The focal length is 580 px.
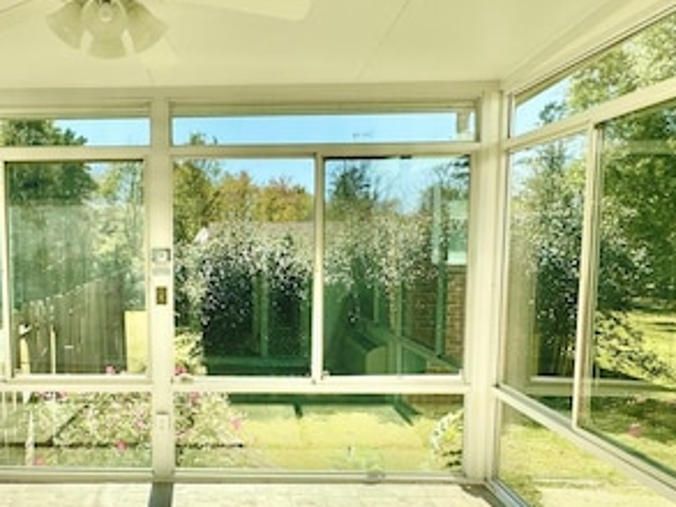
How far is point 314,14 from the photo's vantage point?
8.77ft

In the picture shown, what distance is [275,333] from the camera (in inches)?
150

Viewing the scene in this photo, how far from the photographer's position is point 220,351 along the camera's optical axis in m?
3.72

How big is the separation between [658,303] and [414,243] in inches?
60.5

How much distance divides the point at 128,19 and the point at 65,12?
215 mm

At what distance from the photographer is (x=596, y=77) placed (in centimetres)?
315

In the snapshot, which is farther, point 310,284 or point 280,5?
point 310,284

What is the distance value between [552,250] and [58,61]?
9.19 feet

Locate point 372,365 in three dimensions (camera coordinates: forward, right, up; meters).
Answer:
(3.94, 0.17, -0.74)

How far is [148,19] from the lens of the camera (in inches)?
74.3

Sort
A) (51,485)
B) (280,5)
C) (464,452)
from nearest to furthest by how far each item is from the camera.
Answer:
1. (280,5)
2. (51,485)
3. (464,452)

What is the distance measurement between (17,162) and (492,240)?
3.05 meters

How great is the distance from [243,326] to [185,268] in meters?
0.54

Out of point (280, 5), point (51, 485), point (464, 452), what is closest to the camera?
point (280, 5)

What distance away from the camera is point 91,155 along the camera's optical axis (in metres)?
3.53

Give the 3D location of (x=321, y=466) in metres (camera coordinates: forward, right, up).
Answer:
(3.87, -0.15, -1.42)

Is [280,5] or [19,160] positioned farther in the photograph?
[19,160]

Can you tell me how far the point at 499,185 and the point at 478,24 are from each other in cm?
121

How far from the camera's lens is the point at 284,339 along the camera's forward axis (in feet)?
12.6

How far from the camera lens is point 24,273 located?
11.5 ft

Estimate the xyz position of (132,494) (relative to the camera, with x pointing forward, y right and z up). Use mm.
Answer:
(3316, -1276, -1495)

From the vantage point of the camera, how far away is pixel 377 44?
314 centimetres

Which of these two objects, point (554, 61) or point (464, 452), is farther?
point (464, 452)
